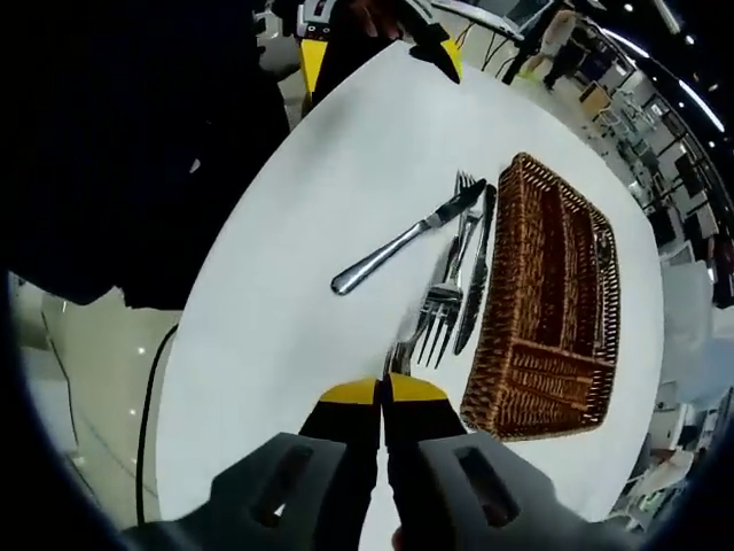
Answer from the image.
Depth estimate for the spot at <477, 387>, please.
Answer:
About 20.4 cm
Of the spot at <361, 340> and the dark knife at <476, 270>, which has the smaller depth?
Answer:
The spot at <361, 340>
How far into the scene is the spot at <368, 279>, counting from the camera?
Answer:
About 23.8 cm
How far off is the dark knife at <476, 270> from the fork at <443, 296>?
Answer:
About 5.7 cm
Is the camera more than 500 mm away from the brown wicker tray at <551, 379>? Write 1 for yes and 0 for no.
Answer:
0
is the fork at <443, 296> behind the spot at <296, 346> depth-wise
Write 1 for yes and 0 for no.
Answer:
1
